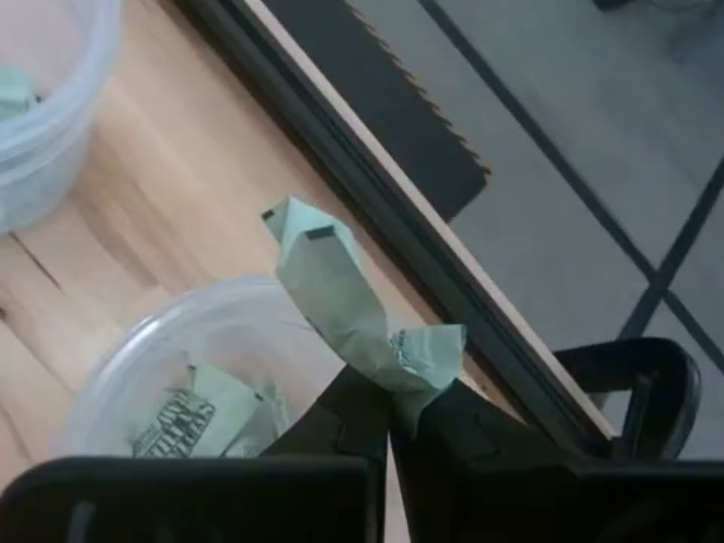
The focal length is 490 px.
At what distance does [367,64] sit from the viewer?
58.70 inches

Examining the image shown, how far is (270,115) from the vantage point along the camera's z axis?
24.3 cm

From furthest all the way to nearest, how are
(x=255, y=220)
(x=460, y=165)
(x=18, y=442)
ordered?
(x=460, y=165)
(x=255, y=220)
(x=18, y=442)

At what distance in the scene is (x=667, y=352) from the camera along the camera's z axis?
0.277 metres

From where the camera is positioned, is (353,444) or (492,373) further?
(492,373)

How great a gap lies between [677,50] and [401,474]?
286.9 cm

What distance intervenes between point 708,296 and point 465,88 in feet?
3.902

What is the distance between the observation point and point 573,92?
1.871 meters

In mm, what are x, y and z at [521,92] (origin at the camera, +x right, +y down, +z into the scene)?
(555, -626, 1739)

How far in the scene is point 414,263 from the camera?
0.802 ft

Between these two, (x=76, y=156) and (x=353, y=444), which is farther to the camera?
(x=76, y=156)

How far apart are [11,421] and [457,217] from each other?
4.441 ft

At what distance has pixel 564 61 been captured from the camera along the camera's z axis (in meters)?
1.910

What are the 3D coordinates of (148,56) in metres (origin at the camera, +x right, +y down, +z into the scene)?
(-0.100, -0.101, 0.224)

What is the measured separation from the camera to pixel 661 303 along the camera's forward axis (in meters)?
1.718

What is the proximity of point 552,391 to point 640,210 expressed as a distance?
184.7 centimetres

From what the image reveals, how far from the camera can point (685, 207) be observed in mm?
1963

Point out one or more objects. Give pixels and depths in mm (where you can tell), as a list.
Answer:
- crumpled packet [412,370]
- pale green packet [338,294]: 76 mm
- black frame rail [353,166]: 239 mm
